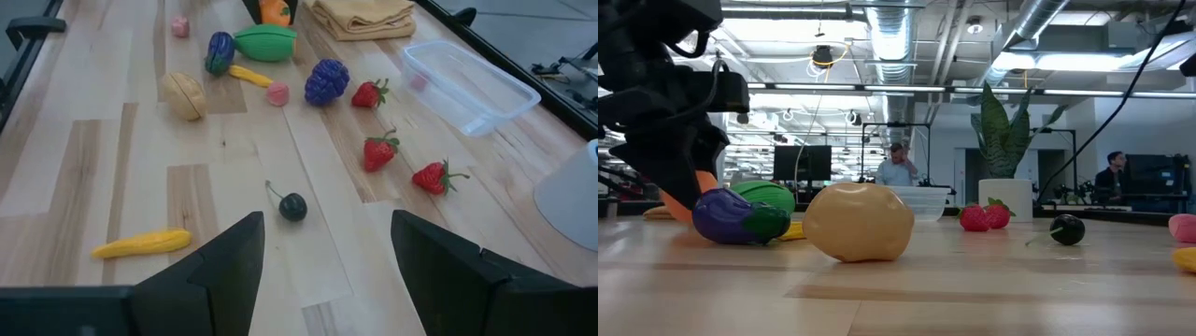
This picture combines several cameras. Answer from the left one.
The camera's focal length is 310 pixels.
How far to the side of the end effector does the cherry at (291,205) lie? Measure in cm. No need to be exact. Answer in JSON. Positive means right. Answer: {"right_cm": -2}
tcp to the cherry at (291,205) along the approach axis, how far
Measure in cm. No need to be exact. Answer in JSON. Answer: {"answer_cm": 14}
